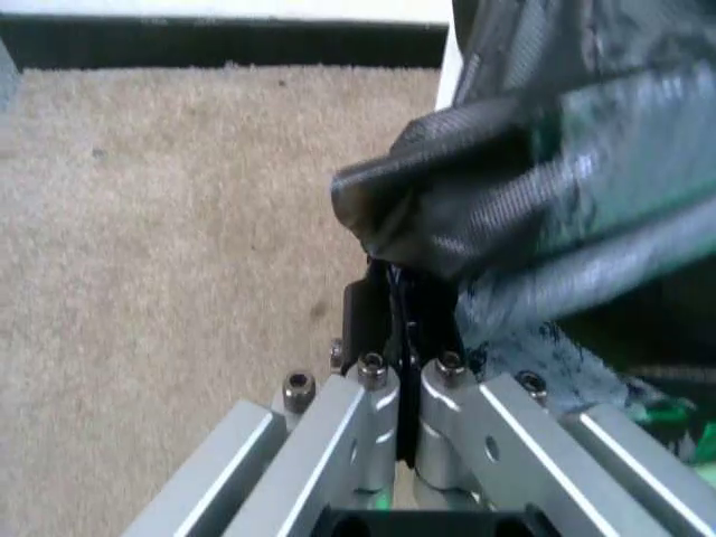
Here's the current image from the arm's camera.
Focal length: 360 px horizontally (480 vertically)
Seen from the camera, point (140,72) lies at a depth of 49.2 cm.
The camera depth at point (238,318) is 35.2 cm.
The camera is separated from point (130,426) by 29.7 cm.
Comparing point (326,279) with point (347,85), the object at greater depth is point (347,85).
